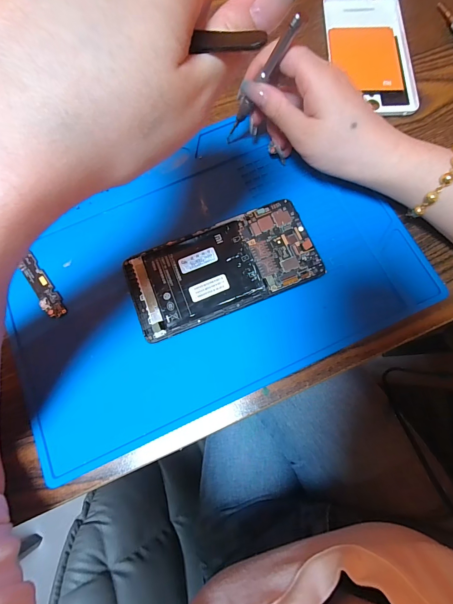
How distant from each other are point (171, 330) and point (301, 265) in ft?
0.368

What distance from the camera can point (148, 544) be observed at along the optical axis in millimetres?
449

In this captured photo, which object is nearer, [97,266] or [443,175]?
[443,175]

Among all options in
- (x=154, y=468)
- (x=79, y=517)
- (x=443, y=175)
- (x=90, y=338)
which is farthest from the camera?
(x=154, y=468)

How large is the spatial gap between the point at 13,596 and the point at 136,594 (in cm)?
30.6

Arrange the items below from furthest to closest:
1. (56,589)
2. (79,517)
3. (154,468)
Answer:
1. (154,468)
2. (79,517)
3. (56,589)

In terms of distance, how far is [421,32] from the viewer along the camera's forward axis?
0.301m

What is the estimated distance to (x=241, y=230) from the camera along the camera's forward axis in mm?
256

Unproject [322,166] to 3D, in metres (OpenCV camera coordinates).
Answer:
(0.072, -0.102, 0.231)

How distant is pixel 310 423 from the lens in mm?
358

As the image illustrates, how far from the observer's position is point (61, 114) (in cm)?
9.0

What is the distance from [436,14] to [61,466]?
53.3 centimetres

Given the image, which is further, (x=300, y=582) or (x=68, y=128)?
(x=300, y=582)

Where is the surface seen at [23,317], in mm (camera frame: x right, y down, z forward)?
(-160, 12, 256)

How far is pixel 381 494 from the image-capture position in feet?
1.152

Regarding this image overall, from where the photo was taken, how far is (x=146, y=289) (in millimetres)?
251

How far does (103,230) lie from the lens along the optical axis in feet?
0.893

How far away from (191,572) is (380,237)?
0.533 metres

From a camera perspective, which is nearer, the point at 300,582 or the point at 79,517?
the point at 300,582

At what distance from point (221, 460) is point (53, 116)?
1.454 ft

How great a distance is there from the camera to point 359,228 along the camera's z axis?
0.257 metres

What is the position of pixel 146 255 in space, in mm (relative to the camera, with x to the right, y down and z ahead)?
(-64, -38, 257)

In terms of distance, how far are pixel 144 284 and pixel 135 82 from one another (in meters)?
0.171
